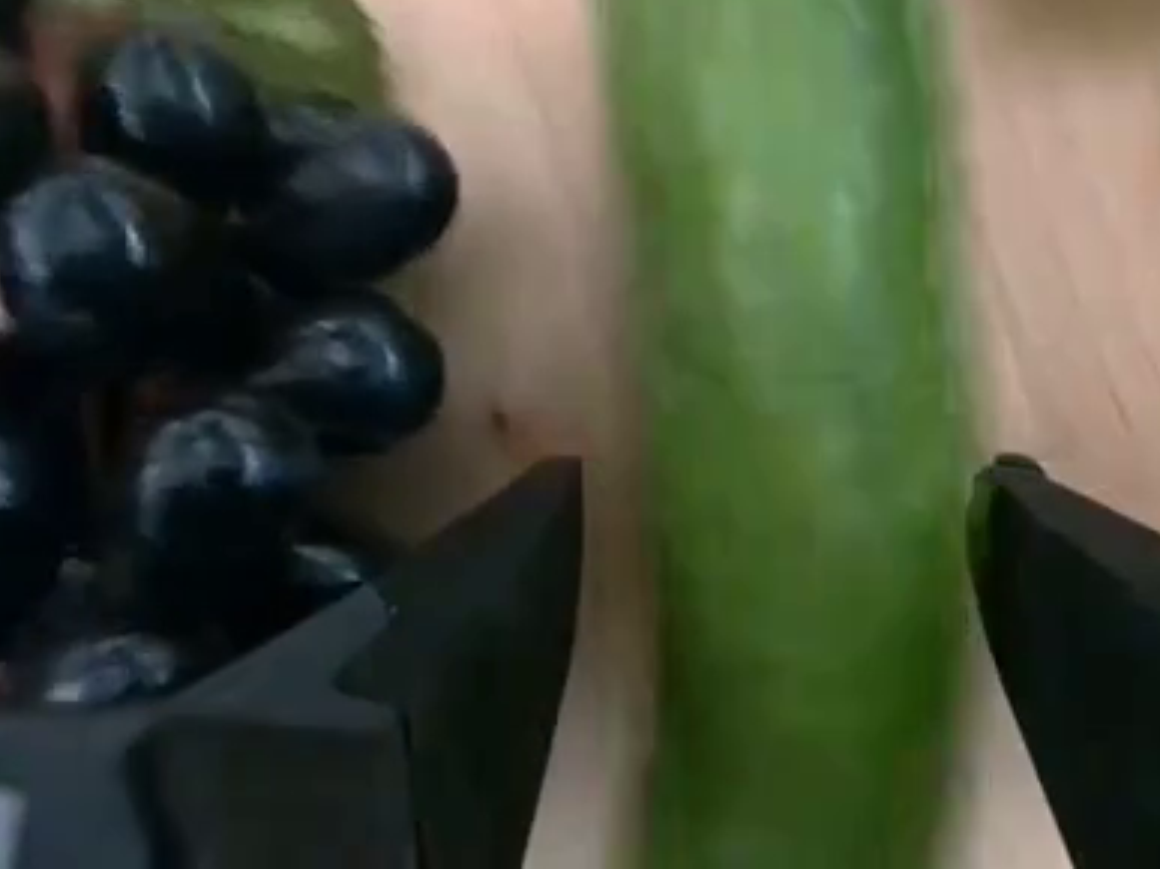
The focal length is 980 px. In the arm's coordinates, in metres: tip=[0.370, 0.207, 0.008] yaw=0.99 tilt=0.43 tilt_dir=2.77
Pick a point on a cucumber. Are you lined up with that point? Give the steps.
Cucumber: at (774, 304)
Spot straight below the gripper: (798, 494)
Gap right in the image ~ -0.003 m
Gap up in the image ~ 0.021 m
Image right, in the arm's axes = (cos(yaw), sin(yaw)) = (cos(0.99), sin(0.99)) = (0.549, 0.836)
Image up, in the arm's axes = (-sin(yaw), cos(yaw)) = (-0.836, 0.549)
Move = gap right * image right + gap up * image up = -0.003 * (0.549, 0.836) + 0.021 * (-0.836, 0.549) = (-0.019, 0.009) m
Target = tip + move = (0.370, 0.207) + (-0.019, 0.009) = (0.351, 0.216) m
Distance to move = sqrt((-0.019)**2 + 0.009**2) = 0.021 m
Lined up (within 0.02 m)? 0.021 >= 0.02, so no
